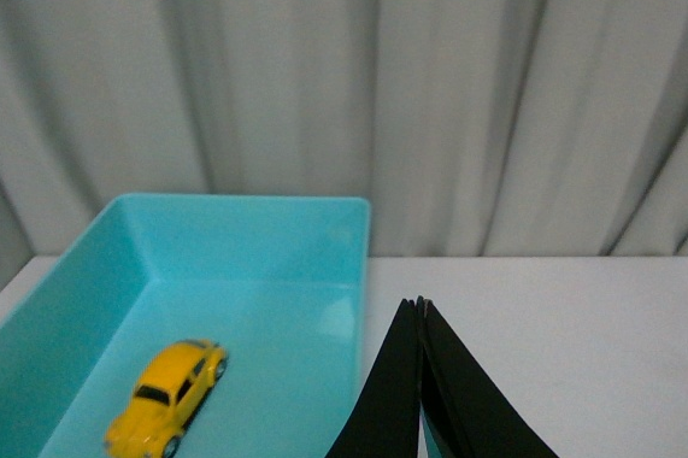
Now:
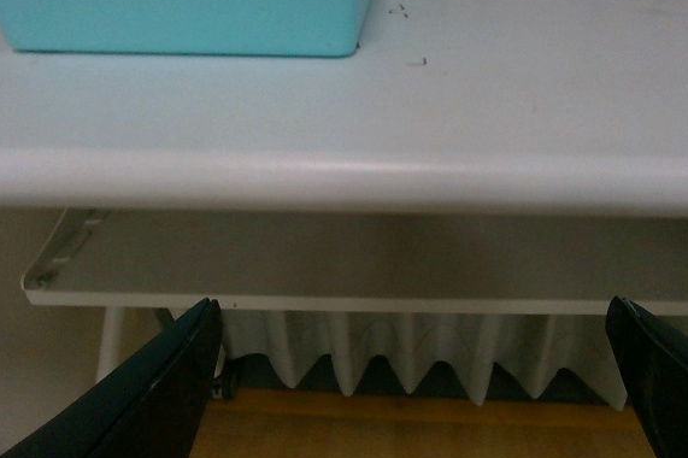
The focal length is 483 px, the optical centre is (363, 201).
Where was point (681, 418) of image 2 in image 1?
on the gripper
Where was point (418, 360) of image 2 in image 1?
hidden
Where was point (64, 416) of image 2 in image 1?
on the gripper
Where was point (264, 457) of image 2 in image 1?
out of view
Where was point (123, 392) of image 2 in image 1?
on the gripper
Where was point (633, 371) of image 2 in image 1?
on the gripper
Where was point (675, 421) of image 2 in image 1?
on the gripper
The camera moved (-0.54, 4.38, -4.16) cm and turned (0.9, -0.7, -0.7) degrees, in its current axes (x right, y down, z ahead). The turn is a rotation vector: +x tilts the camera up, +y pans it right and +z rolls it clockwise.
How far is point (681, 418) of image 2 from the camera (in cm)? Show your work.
In image 1: it moves with the camera, so can't triangulate
Estimated depth ≈ 7.9 cm
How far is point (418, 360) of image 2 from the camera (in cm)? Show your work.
In image 1: hidden, so can't triangulate
Estimated depth ≈ 85.2 cm
